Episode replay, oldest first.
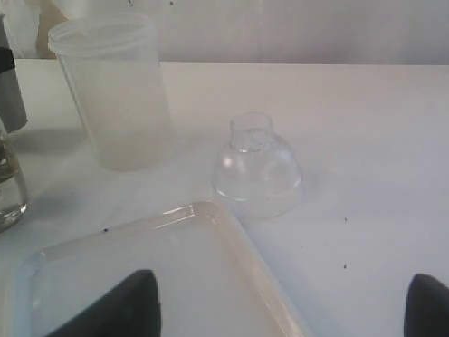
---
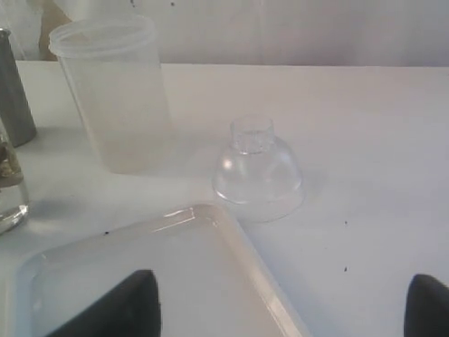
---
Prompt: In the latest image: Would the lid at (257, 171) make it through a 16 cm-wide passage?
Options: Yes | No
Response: Yes

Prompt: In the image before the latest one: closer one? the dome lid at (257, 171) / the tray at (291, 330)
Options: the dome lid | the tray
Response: the tray

